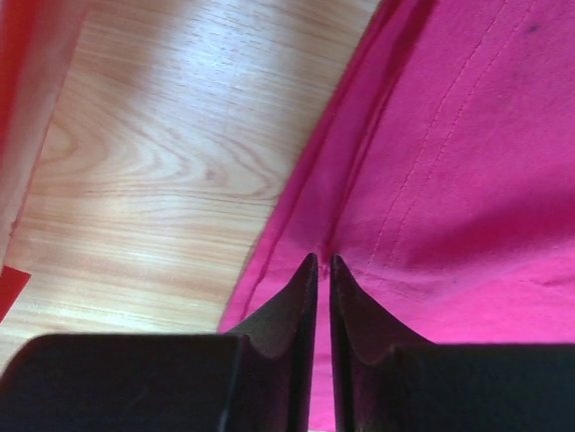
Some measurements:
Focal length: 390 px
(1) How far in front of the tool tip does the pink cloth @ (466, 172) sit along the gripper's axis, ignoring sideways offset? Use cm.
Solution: 1.3 cm.
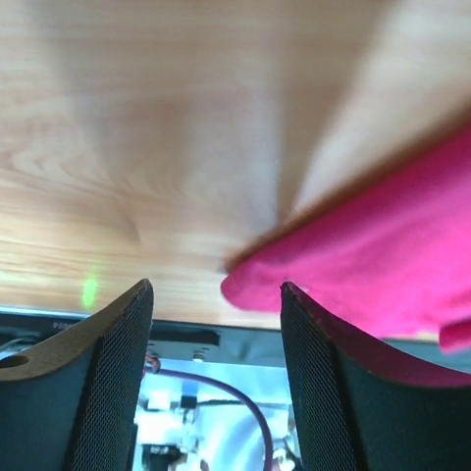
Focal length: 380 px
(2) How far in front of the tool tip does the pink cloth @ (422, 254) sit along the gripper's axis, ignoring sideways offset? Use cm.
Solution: 0.7 cm.
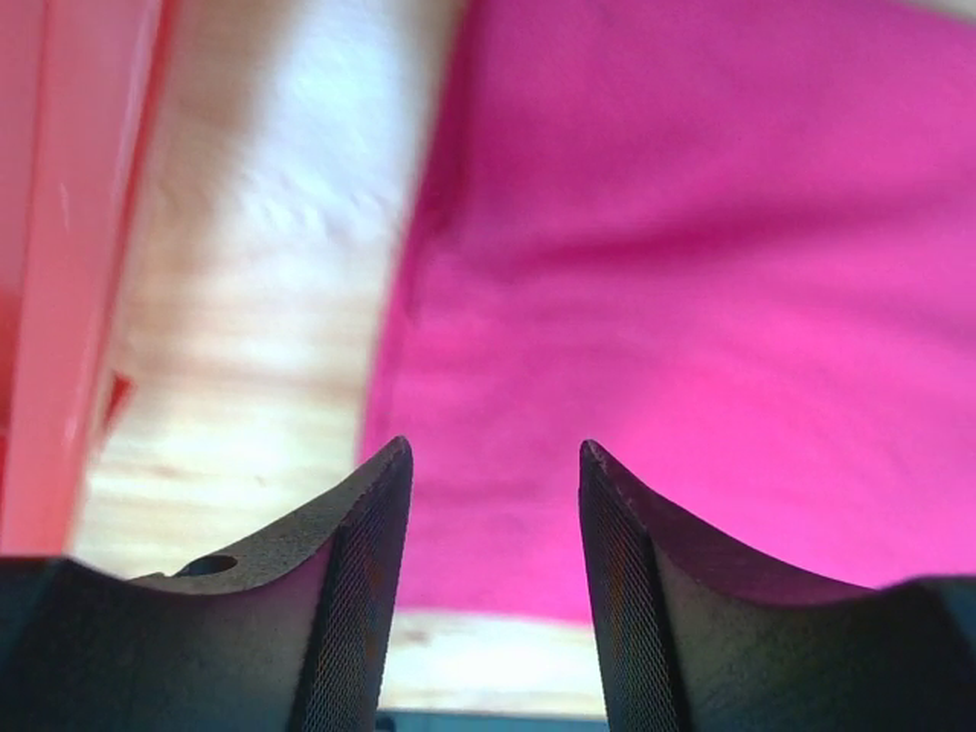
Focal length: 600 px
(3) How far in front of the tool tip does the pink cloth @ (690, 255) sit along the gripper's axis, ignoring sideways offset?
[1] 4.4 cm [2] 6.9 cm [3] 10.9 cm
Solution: [2]
